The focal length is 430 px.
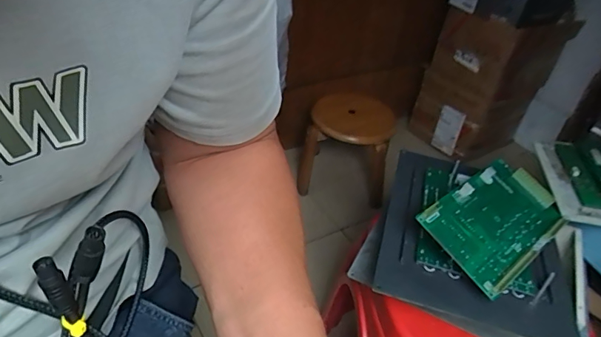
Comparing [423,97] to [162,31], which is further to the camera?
[423,97]

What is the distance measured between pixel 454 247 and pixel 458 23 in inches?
41.64

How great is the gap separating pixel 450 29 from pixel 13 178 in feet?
4.633

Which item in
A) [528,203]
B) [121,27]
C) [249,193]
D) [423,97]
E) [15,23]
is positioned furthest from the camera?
[423,97]

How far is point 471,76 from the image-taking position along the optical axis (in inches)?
54.86

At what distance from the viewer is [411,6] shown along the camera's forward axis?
1406 millimetres

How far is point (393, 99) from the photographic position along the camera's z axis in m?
1.588

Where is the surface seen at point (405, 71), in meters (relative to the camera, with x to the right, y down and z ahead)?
(0.370, -0.344, 1.535)

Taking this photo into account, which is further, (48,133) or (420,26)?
(420,26)

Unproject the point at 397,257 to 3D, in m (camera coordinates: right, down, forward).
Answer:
(0.118, 0.109, 0.531)

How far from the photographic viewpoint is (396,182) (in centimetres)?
63.8

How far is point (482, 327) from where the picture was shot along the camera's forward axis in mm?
509

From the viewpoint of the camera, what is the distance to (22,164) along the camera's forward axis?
0.189 meters

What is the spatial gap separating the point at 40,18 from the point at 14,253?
0.138 meters

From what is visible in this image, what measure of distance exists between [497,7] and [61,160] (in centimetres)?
128.7

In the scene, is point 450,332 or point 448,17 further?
point 448,17

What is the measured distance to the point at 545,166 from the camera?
0.706 metres

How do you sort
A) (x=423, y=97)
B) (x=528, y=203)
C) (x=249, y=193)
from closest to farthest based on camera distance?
(x=249, y=193) < (x=528, y=203) < (x=423, y=97)

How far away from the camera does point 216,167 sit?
12.08 inches

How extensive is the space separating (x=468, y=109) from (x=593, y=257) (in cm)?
92.5

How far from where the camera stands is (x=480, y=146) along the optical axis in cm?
147.1

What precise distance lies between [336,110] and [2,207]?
1153 millimetres

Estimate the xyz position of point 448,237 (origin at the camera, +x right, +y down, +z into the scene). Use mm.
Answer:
(167, 78, 491)
